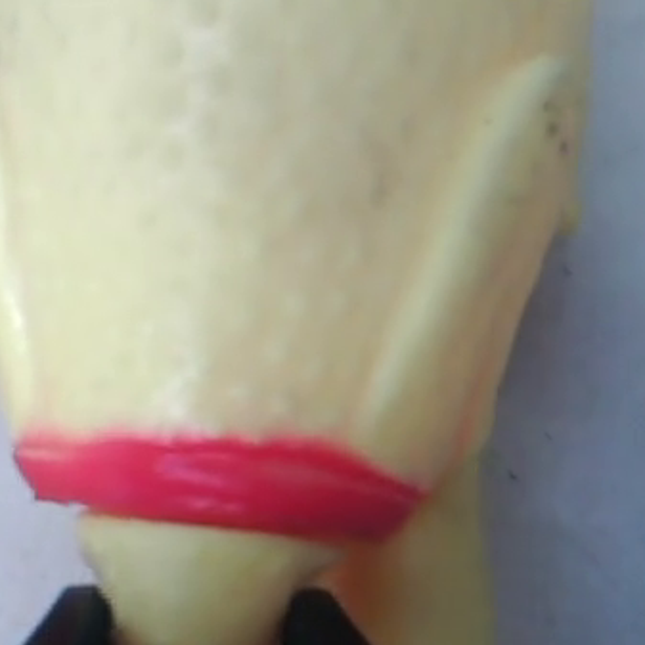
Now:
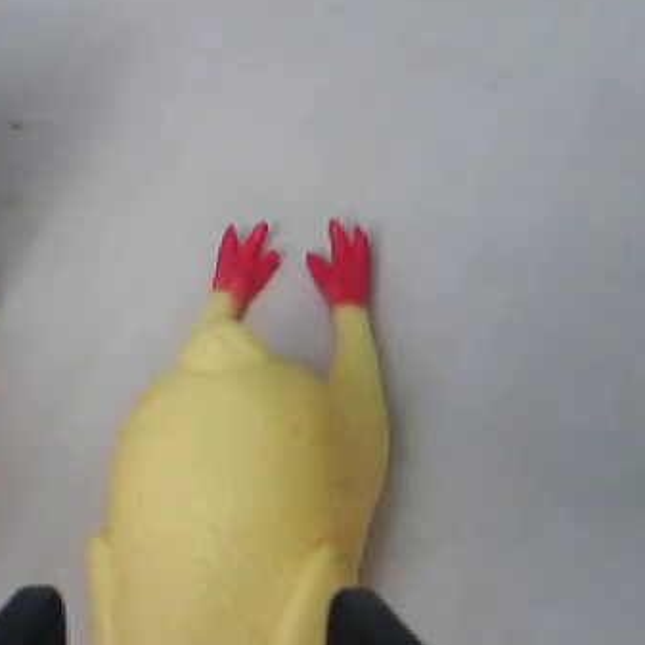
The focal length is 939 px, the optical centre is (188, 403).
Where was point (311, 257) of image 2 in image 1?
out of view
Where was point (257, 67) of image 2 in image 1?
out of view
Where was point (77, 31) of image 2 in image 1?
out of view
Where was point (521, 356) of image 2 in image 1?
out of view
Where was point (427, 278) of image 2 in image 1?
out of view
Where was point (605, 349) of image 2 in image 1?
out of view
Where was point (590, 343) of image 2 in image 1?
out of view
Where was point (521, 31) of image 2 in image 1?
out of view
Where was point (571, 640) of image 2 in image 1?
out of view
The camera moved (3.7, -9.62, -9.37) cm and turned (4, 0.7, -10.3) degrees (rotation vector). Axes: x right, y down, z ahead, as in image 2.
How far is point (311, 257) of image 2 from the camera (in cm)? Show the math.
In image 1: out of view, so can't triangulate
Depth: about 39.2 cm
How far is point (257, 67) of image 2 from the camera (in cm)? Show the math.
In image 1: out of view, so can't triangulate
Depth: about 47.9 cm
